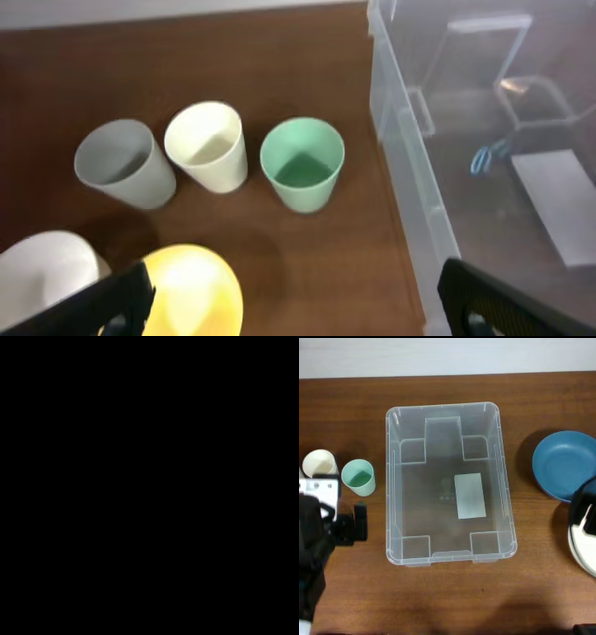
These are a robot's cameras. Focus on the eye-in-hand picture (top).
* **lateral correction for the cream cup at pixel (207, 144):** 107 mm to the left
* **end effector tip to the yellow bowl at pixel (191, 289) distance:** 245 mm
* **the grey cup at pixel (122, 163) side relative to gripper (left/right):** Left
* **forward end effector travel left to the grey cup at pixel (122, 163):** 240 mm
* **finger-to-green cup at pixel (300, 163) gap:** 256 mm
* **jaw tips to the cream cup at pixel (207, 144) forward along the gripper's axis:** 260 mm
